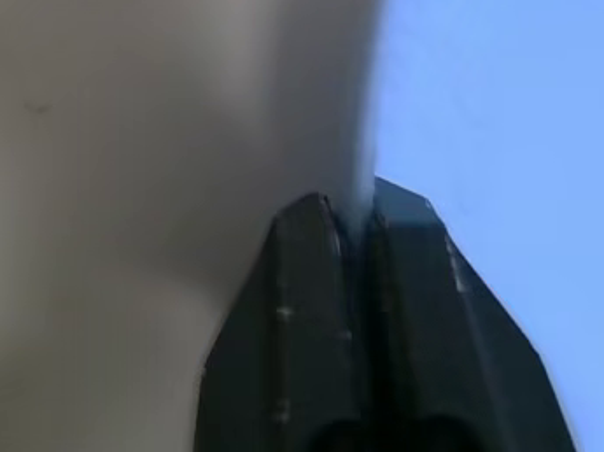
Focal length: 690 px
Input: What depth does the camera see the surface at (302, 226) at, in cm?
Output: Approximately 8.0 centimeters.
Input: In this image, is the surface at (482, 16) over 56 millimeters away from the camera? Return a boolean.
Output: True
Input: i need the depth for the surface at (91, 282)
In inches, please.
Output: About 3.7 inches.
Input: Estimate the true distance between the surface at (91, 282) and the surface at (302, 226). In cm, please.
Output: Roughly 3.3 centimeters in a straight line.
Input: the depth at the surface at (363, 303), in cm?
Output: Around 7.9 centimeters.
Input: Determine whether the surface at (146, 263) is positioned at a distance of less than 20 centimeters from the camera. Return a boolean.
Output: True
